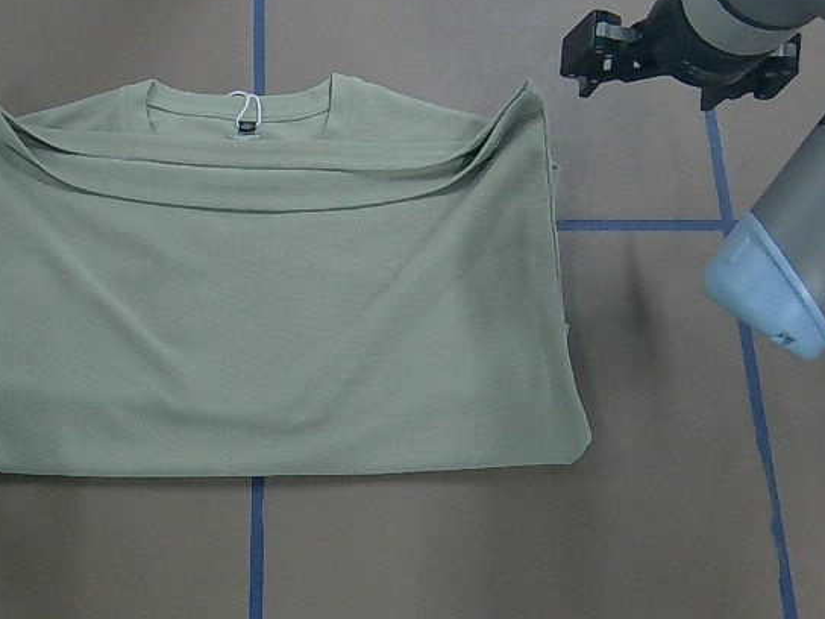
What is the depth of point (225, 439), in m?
0.812
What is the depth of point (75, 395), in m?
0.831
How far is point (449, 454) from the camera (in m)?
0.815
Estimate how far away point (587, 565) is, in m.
0.799
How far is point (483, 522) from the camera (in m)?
0.816
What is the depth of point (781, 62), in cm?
70.1
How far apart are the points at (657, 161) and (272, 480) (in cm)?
44.3
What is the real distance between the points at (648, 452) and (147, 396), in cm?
39.4
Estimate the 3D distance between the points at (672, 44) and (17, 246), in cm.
51.5
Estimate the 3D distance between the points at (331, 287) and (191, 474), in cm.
18.7
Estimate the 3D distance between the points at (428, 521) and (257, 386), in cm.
16.9
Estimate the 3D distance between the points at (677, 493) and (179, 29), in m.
0.589
